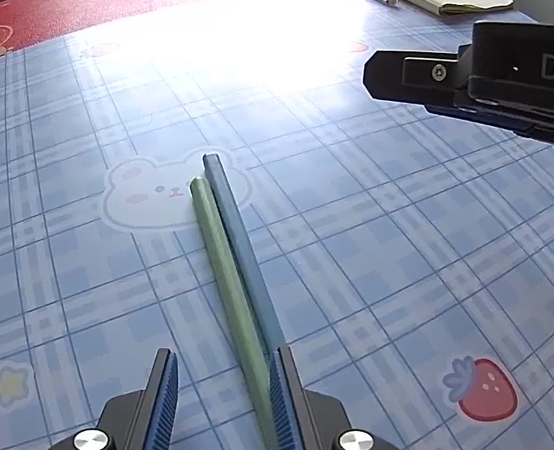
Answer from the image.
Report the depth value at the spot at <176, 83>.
25.1 cm
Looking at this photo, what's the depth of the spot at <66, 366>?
12.9 cm
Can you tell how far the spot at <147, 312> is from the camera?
14.7 cm
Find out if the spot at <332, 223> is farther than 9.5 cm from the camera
yes
